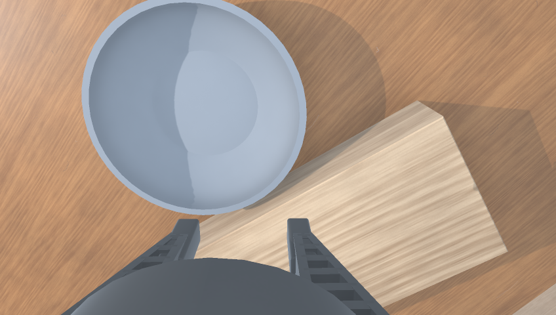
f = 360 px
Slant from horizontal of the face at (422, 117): 90 deg
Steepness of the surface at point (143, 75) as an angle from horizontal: 23 deg
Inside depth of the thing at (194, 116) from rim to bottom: 3.6 cm
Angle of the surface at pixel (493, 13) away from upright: 90 deg
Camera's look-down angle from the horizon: 69 deg
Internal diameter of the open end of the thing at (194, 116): 15.0 cm
